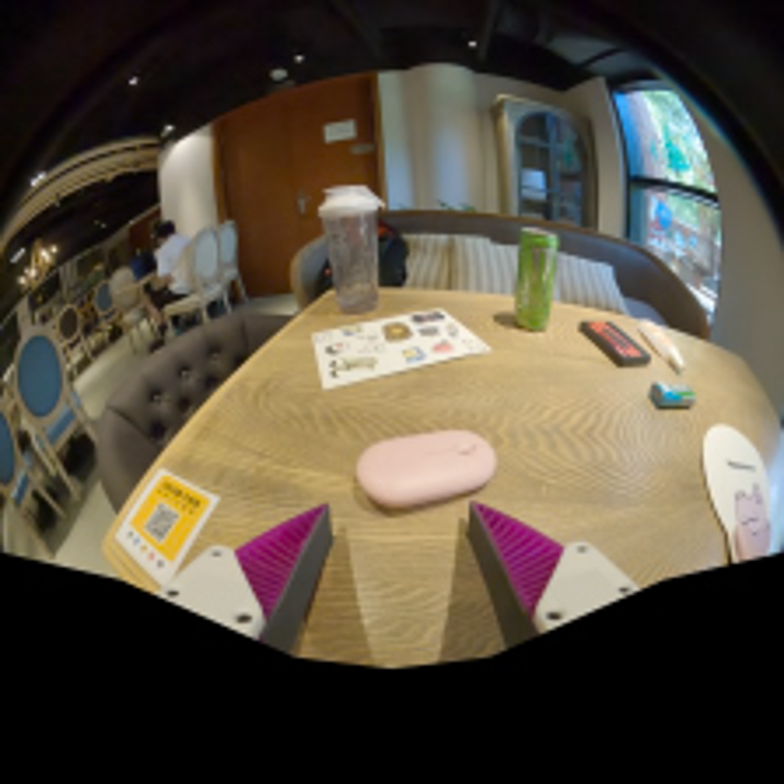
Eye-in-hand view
Question: To push the small pale pink oval mouse at (x=404, y=470) closer to the green bottle at (x=537, y=264), which way in the camera image should the gripper shove it, right or left?
Answer: right

Question: In a swap of the green bottle at (x=537, y=264) and the small pale pink oval mouse at (x=404, y=470), is the small pale pink oval mouse at (x=404, y=470)'s trip across the image toward the left or right?
Answer: right

